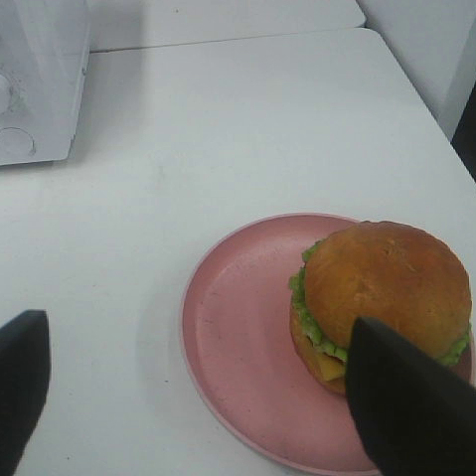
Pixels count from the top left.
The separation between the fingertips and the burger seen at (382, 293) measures 18.8 cm.
